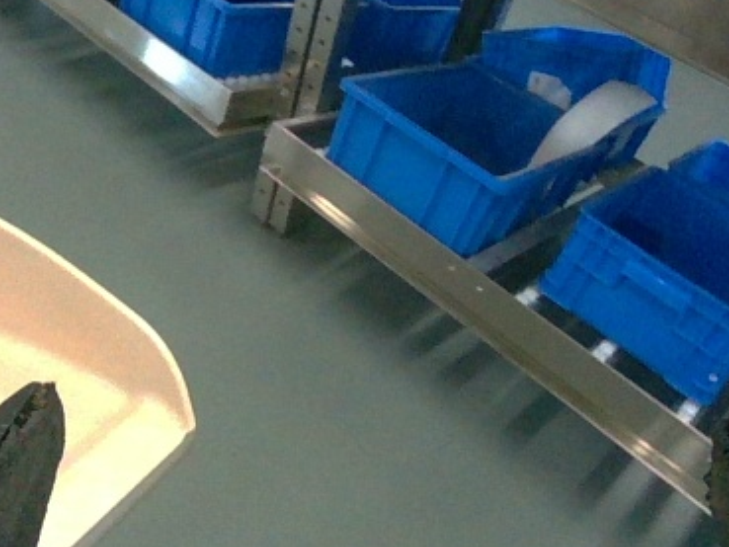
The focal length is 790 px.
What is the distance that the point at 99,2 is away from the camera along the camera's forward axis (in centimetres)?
163.3

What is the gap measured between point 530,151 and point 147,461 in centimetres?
145.7

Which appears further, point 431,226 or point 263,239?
point 263,239

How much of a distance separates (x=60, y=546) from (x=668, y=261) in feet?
5.02

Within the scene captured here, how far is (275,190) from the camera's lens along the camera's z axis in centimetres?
164.6

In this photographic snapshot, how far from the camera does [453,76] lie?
5.161ft

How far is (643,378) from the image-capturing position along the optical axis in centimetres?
129.2

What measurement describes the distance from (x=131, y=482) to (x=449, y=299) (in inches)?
43.43

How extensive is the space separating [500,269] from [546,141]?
0.35 metres

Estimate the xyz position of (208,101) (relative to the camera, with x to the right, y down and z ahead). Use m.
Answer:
(-0.301, -0.331, 1.495)

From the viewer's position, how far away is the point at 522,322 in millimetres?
1256

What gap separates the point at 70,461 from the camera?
9.44 inches

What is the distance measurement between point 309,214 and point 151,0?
1.900ft

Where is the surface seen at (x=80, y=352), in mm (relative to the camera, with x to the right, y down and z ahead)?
(-96, 27, 261)

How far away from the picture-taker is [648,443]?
3.918 ft

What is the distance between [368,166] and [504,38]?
53.2cm

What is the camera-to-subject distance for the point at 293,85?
59.21 inches

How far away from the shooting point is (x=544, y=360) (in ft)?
4.11

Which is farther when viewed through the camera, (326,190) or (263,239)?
(263,239)

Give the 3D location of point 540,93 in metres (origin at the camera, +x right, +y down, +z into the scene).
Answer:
(0.361, -0.373, 1.648)
